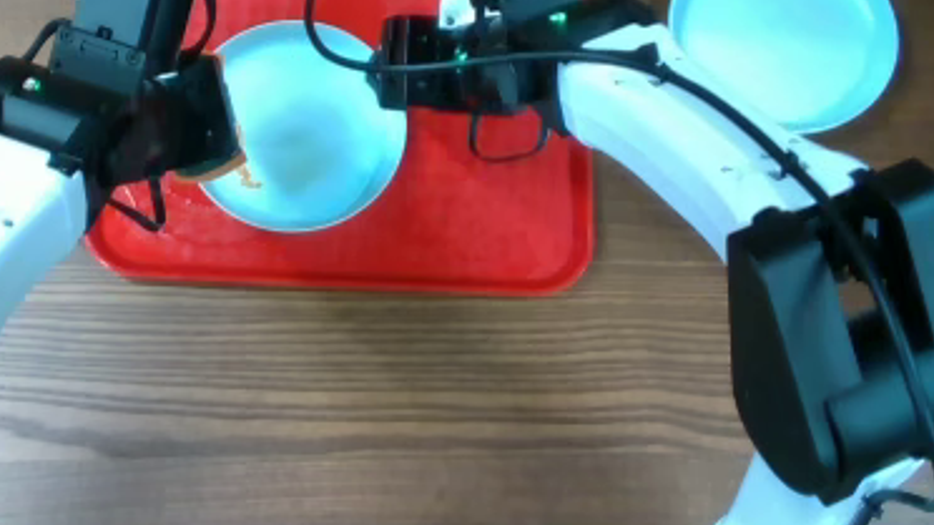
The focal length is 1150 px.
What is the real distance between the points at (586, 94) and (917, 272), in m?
0.196
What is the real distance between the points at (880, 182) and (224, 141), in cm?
37.9
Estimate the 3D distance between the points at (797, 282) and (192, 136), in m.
0.382
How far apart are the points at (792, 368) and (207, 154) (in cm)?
37.8
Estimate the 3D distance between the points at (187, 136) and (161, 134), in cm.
5.3
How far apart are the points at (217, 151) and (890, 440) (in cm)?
40.7
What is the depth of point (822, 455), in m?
0.473
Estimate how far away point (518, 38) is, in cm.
66.7
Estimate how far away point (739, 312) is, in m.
0.492
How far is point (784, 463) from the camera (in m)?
0.506
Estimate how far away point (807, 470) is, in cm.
48.7
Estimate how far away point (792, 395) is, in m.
0.474
